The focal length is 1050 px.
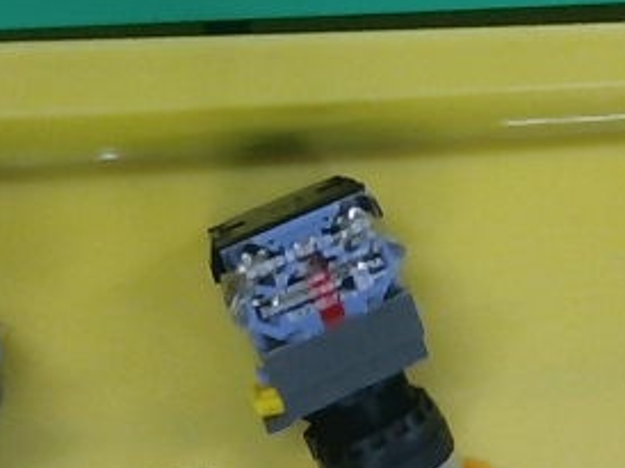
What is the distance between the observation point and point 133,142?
0.226m

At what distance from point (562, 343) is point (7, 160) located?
0.135m

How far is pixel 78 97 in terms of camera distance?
19.9 centimetres

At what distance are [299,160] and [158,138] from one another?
3.3cm

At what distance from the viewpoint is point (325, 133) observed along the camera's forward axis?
23.4 cm

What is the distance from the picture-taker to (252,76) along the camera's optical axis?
20.5cm

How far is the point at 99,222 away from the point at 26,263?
0.67 inches

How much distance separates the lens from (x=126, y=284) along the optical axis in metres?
0.235

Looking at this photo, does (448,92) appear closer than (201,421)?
Yes

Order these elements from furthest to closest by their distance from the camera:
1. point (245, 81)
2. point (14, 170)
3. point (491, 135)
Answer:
point (491, 135) > point (14, 170) > point (245, 81)

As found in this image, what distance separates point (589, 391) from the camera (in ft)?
0.858

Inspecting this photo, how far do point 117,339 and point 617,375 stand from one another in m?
0.121

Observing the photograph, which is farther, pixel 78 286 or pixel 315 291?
pixel 78 286

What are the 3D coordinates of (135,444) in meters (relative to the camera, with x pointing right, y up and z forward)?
(-0.038, -0.046, 0.241)

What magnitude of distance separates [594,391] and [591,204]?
4.7 centimetres

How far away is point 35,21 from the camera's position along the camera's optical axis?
196 mm

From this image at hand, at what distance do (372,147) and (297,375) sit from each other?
5.7 centimetres

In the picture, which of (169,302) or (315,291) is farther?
(169,302)

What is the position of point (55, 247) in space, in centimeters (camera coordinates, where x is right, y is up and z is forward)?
(-5.4, -0.3, 23.1)

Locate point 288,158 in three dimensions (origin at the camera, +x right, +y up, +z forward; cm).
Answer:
(-0.5, 1.7, 23.7)

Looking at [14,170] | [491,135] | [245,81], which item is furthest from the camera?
[491,135]

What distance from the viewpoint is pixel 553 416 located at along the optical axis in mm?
261

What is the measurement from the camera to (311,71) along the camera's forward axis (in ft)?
0.681
